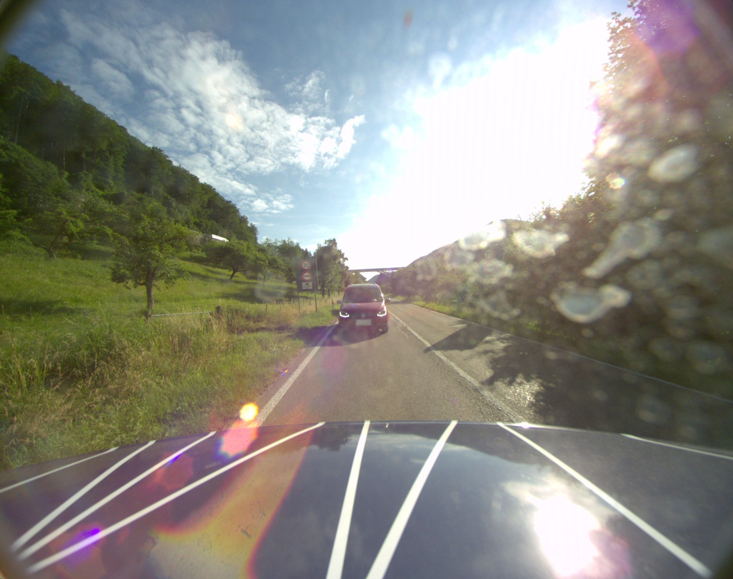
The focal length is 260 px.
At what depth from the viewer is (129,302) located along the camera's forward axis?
617 inches

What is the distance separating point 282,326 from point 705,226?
1241 centimetres

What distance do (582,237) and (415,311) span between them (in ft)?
39.8

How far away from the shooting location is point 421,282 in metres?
34.4

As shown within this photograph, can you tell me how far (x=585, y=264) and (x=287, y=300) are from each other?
29.9 m

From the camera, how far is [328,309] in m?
19.3

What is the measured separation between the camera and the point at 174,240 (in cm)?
1367

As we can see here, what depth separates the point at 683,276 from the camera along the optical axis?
6567 millimetres

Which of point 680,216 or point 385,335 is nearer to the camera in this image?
point 680,216

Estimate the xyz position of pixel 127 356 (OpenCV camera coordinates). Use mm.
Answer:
(-4134, 1095, 4419)

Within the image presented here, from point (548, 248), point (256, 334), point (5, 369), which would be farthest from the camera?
point (256, 334)

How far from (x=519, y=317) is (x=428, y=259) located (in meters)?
25.9

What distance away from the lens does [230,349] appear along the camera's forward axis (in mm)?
6621

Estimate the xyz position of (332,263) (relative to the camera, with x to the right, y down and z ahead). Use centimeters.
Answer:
(-495, -404, 3648)

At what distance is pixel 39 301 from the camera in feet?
35.9

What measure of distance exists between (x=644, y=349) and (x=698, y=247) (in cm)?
360

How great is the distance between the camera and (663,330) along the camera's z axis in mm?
5937

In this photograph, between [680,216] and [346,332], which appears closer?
[680,216]

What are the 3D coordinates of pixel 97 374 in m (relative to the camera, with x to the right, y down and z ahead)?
(-4.55, 1.37, 4.32)

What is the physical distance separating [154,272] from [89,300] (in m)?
4.29

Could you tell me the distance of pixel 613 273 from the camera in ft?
21.9

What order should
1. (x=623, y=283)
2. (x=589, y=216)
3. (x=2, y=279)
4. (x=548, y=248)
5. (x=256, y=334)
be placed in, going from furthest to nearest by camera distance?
1. (x=2, y=279)
2. (x=256, y=334)
3. (x=548, y=248)
4. (x=589, y=216)
5. (x=623, y=283)

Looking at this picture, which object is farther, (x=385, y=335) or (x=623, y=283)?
(x=385, y=335)
